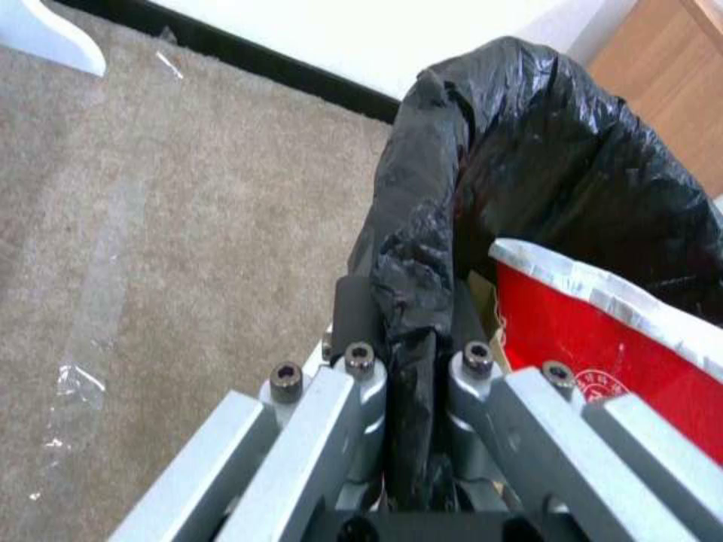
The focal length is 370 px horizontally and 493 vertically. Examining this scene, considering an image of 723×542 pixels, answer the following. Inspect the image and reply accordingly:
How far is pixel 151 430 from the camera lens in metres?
0.440

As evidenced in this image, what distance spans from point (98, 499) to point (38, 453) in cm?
7.3

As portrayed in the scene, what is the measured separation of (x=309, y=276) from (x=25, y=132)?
43.0 cm

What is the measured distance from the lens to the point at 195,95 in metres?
0.664

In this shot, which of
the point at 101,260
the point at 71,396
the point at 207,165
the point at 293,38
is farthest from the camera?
the point at 293,38

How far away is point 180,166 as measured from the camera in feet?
1.955

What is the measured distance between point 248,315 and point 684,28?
77.1cm

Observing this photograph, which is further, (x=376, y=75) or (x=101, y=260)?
(x=376, y=75)

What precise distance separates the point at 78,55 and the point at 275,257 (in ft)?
1.287

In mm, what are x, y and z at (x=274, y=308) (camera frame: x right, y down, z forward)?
(-130, 42, 564)

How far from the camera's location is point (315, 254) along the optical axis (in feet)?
2.077

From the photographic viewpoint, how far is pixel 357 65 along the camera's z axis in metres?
0.762

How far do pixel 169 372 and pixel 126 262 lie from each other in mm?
135

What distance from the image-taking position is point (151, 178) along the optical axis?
1.868 ft

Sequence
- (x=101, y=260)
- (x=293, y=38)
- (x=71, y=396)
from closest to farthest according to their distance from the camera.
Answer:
1. (x=71, y=396)
2. (x=101, y=260)
3. (x=293, y=38)

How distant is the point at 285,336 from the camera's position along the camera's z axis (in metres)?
0.552

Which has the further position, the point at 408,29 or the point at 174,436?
the point at 408,29

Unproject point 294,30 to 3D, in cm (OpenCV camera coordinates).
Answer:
(-12.5, -34.5, 70.0)

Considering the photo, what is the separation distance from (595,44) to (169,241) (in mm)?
856

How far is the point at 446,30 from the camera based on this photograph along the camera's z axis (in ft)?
2.358

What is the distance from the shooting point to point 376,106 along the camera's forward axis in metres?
0.819

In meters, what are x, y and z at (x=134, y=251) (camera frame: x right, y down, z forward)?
(-0.316, -0.021, 0.514)

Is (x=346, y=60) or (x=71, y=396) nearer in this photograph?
(x=71, y=396)
